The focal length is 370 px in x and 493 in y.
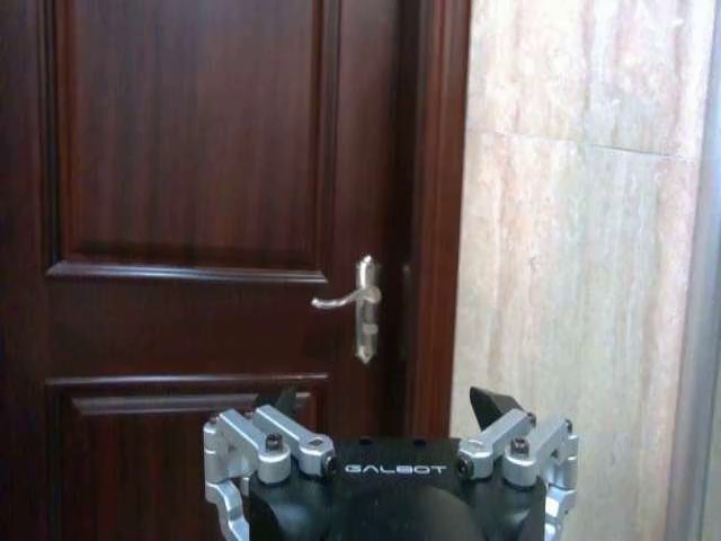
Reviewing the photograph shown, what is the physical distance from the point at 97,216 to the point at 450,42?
22.38 inches

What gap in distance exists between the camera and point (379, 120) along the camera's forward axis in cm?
63.4

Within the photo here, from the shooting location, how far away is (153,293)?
57.4 cm

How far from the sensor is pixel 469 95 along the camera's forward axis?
0.575 meters

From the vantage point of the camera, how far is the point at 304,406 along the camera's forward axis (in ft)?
2.090

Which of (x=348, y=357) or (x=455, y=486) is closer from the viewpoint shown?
(x=455, y=486)

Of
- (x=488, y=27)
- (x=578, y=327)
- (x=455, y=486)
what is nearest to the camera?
(x=455, y=486)

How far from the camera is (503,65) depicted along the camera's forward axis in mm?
585

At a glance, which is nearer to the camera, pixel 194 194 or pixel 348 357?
pixel 194 194

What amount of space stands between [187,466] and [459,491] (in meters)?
0.611

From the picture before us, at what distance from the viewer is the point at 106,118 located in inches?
21.55

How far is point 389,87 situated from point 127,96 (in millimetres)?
413

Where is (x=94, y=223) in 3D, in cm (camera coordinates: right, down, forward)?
(-41.5, -5.7, 55.1)

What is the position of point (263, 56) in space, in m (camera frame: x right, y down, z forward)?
(-0.169, -0.264, 0.592)

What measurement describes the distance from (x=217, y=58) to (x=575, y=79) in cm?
58.7

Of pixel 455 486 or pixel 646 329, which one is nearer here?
pixel 455 486

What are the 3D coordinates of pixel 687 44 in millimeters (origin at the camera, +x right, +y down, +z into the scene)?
(572, -307, 655)

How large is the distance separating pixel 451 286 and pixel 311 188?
26.0 cm

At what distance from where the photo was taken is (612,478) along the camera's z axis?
665mm

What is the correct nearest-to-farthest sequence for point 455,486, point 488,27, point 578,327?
1. point 455,486
2. point 488,27
3. point 578,327

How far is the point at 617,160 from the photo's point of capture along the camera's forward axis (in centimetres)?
63.5

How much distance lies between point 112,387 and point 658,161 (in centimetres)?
96.8

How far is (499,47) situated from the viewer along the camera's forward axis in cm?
58.2
